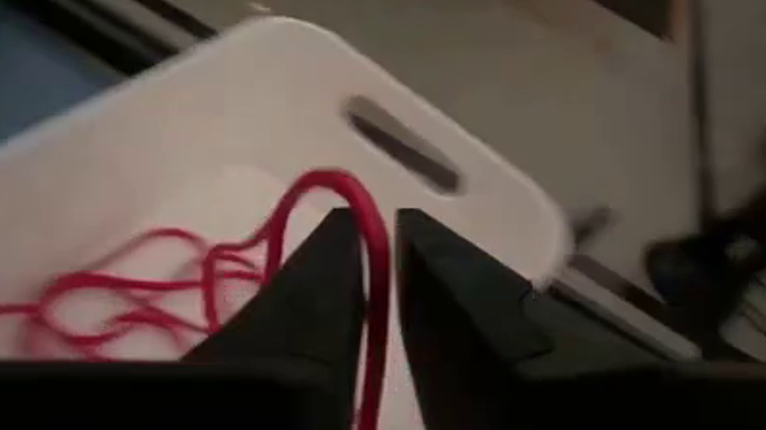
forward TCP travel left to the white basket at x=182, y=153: 13.5 centimeters.
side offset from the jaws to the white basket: 6.7 centimeters left.
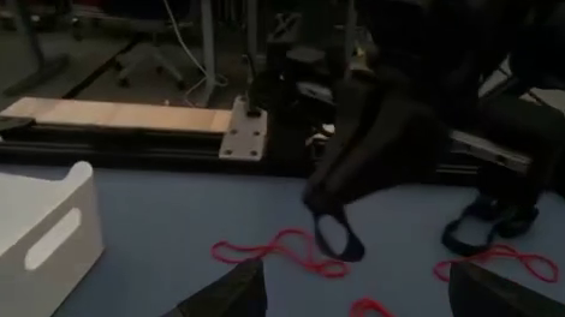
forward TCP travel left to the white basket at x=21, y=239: 12.4 centimeters.
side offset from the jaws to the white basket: 20.3 centimeters left.
